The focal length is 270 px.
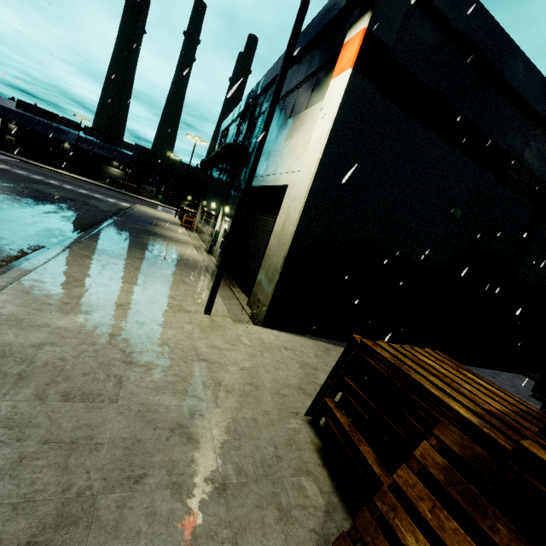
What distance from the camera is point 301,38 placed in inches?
440

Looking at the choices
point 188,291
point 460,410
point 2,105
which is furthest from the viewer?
point 2,105

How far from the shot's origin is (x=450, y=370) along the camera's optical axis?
3.98 metres

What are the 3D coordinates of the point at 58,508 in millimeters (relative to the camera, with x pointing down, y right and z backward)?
(2085, -1903, -2422)

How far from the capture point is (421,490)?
2.50 meters

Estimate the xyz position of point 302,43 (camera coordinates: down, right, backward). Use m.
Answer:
(-9.16, 1.18, -10.92)

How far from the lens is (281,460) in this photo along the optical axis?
12.3 feet

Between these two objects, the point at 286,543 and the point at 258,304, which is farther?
the point at 258,304

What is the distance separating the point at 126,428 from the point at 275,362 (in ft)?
11.7

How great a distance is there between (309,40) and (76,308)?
11906mm

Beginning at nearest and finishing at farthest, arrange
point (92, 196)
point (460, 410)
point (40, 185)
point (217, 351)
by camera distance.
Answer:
point (460, 410)
point (217, 351)
point (40, 185)
point (92, 196)

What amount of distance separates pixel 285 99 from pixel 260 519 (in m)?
14.2

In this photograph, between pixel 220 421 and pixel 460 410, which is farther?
pixel 220 421

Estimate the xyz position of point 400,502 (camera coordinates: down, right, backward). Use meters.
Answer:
(2.35, 1.31, -2.80)

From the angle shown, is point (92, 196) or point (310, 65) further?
point (92, 196)

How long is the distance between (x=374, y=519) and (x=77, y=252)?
410 inches

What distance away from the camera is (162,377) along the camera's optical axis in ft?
15.0

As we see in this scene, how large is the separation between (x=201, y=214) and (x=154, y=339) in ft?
76.7

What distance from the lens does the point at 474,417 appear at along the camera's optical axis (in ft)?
8.86

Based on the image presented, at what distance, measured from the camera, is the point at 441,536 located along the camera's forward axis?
2236 mm

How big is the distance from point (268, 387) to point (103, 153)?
2718 inches

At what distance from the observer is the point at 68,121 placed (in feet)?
200

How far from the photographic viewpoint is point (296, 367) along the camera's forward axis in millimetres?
6527
